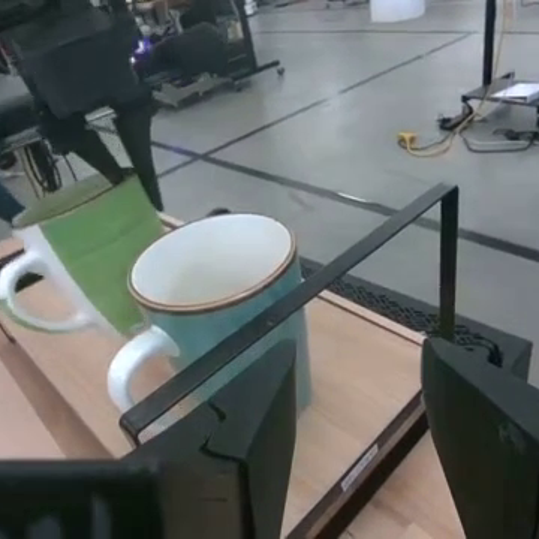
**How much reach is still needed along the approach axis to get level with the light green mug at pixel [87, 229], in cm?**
20 centimeters

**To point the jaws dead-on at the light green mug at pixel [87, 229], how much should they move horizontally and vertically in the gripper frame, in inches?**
left by 6 inches; down by 1 inch

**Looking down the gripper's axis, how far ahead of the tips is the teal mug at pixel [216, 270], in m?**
0.17 meters

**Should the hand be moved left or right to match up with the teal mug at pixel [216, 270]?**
left

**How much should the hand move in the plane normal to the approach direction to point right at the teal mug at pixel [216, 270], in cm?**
left by 7 centimeters; down by 4 centimeters

